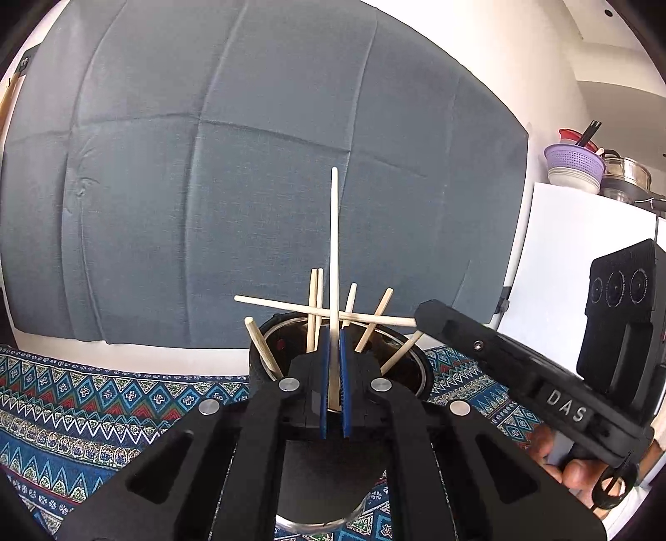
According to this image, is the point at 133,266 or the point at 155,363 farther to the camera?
the point at 155,363

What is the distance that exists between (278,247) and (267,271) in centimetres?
3.7

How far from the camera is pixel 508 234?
1.943 ft

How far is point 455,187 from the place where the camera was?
0.444 metres

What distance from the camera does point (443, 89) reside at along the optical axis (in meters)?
0.365

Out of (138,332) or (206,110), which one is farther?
(138,332)

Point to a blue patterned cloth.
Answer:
[83, 395]

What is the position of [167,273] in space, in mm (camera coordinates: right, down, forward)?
(-211, 3, 282)

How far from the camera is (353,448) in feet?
0.323

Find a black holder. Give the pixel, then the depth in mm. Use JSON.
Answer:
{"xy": [257, 370], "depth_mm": 118}

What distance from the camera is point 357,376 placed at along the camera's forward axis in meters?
0.083

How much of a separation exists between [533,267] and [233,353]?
0.830m

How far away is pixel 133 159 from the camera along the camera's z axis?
0.216 m

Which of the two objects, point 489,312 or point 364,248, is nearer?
point 364,248

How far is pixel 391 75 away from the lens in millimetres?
318

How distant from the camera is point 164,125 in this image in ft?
0.723

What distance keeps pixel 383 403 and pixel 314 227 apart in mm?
298

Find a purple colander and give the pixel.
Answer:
(574, 162)

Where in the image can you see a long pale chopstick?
(334,249)

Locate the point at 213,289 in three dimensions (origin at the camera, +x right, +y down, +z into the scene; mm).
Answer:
(-158, 25, 317)

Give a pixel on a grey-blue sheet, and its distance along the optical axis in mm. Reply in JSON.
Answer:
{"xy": [249, 166], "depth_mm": 285}

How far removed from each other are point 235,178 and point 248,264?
0.114m
